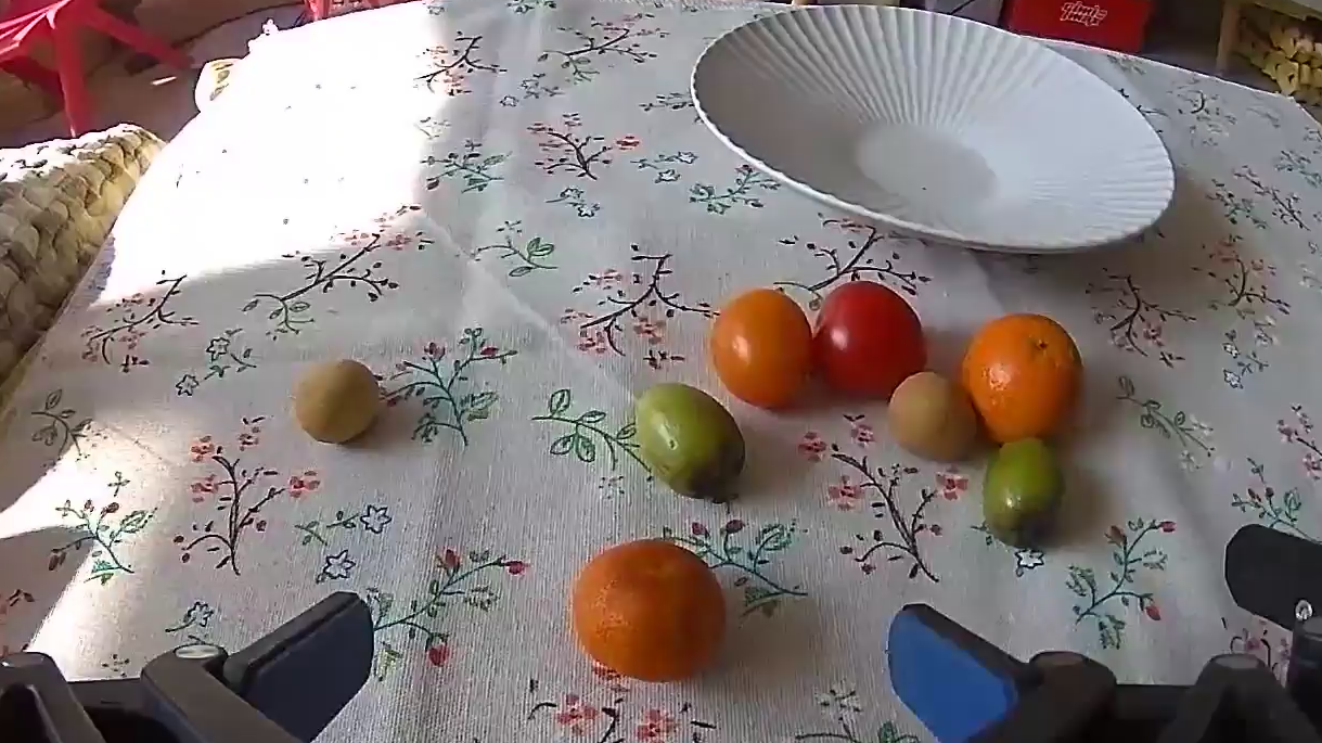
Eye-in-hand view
(1) If rows were numbered upward starting from the bottom edge, which of the orange @ (646, 605) or the green fruit @ (689, 438) would be in a higher-numbered row?
Solution: the green fruit
(2) Would a gripper nudging the white ribbed plate @ (954, 130) straight to the image's closest side edge push it right or left?
Solution: right
